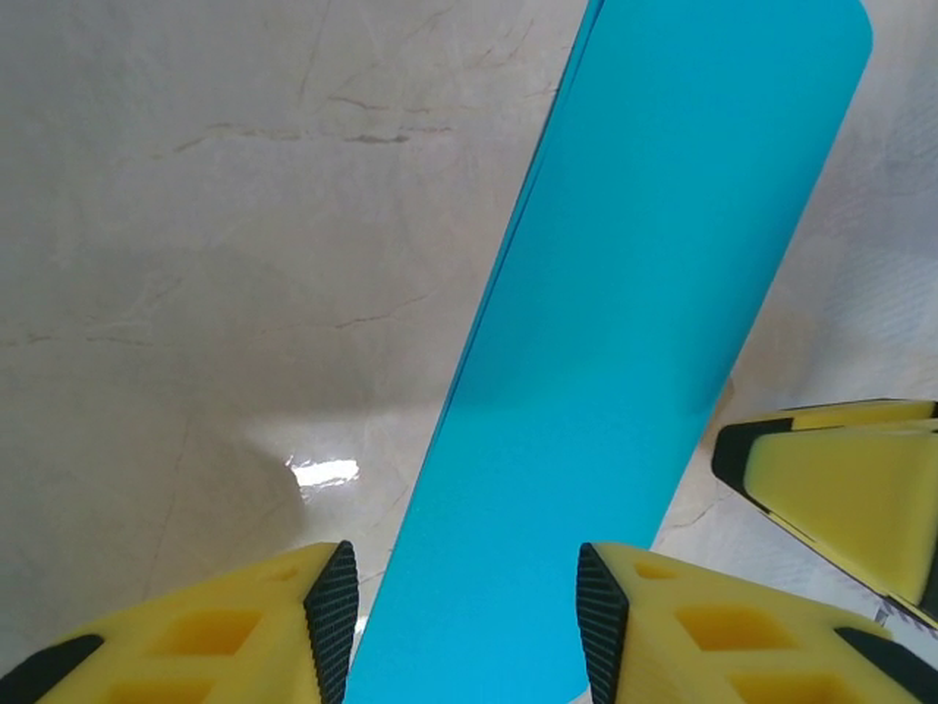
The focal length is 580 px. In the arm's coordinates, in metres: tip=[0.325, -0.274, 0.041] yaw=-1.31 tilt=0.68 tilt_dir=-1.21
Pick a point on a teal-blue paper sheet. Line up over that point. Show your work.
Teal-blue paper sheet: at (698, 110)
Spot straight below the gripper: (391, 506)
Offset right in the picture: about 0.080 m
Offset up in the picture: about 0.069 m
Picture right, in the arm's axes = (cos(yaw), sin(yaw)) = (cos(-1.31), sin(-1.31)) = (0.258, -0.966)
Picture up, in the arm's axes = (-sin(yaw), cos(yaw)) = (0.966, 0.258)
Move = offset right * picture right + offset up * picture up = 0.080 * (0.258, -0.966) + 0.069 * (0.966, 0.258) = (0.087, -0.059) m
Goal = tip + move = (0.325, -0.274) + (0.087, -0.059) = (0.412, -0.333) m
Distance to move = sqrt(0.087^2 + (-0.059)^2) = 0.105 m
Lined up before the move (within 0.02 m)? 0.105 >= 0.02, so no
